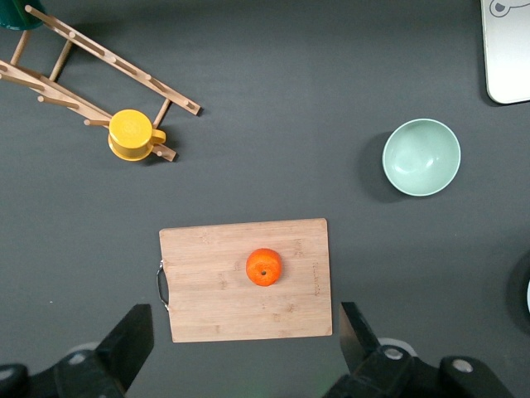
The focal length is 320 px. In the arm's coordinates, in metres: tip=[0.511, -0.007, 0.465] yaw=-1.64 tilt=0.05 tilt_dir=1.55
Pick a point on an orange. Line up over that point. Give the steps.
Orange: pixel (263, 261)
Going straight down, the gripper lands at: (275, 212)
Gap right in the picture ~ -0.021 m
Gap up in the picture ~ -0.082 m
Picture right, in the arm's axes = (cos(yaw), sin(yaw)) = (cos(-1.64), sin(-1.64)) = (-0.069, -0.998)
Picture up, in the arm's axes = (-sin(yaw), cos(yaw)) = (0.998, -0.069)
Move = gap right * picture right + gap up * picture up = -0.021 * (-0.069, -0.998) + (-0.082) * (0.998, -0.069) = (-0.080, 0.027) m
Target = tip + move = (0.511, -0.007) + (-0.080, 0.027) = (0.431, 0.020) m
Distance to move = sqrt((-0.080)**2 + 0.027**2) = 0.084 m
Lined up before moving (within 0.02 m)? 0.084 >= 0.02, so no
